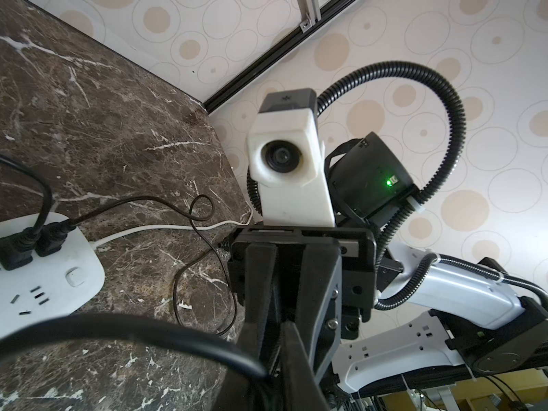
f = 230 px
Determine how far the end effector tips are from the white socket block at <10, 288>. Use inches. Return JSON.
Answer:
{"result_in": 9.3}
